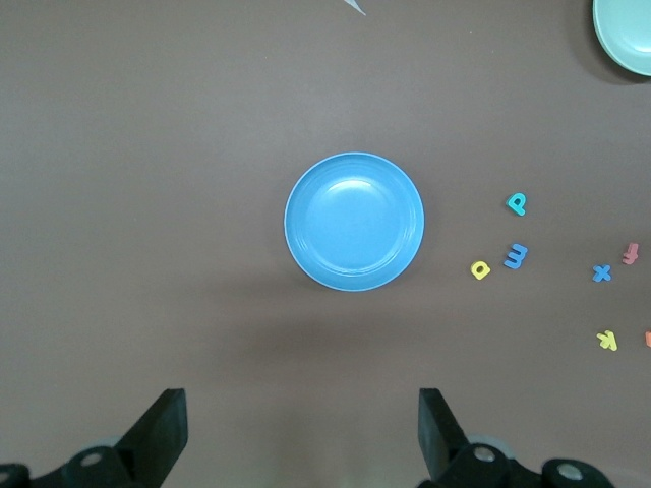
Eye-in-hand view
left or right from the jaws to the blue plate seen at (353, 212): right
the blue plate seen at (353, 212) ahead of fingertips along the gripper's pointing direction (centimetres): 41.5
the blue plate seen at (353, 212) up/down from approach axis (gripper frame) (centimetres): 7.7 up
